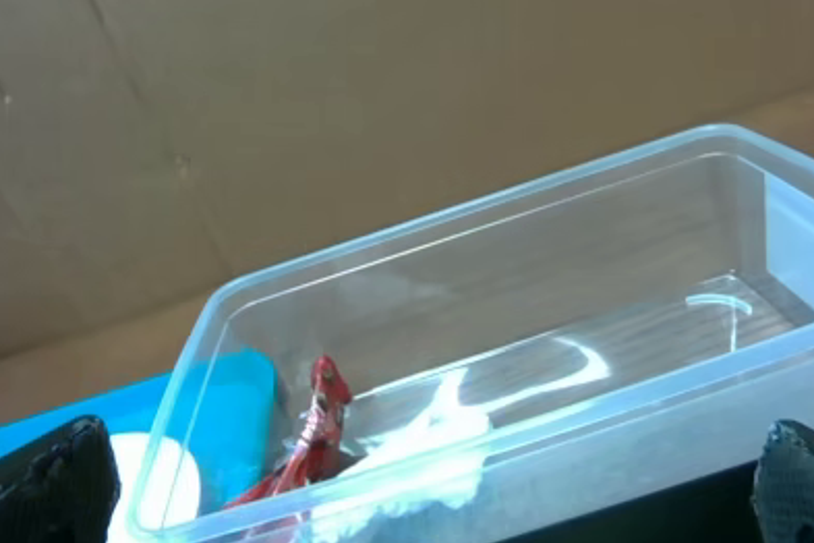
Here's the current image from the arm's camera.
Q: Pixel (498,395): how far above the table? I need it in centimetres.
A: 0.0cm
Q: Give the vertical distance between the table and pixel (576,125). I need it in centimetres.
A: 3.7cm
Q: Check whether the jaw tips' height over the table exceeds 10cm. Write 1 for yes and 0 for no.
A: 1
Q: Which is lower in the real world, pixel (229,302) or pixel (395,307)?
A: Pixel (395,307)
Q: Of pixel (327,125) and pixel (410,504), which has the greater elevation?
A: Pixel (327,125)
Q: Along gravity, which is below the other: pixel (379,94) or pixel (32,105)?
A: Pixel (379,94)
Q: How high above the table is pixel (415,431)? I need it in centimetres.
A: 0.0cm
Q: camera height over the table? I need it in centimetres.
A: 26.0cm
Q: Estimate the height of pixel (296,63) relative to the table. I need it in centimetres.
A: 17.5cm
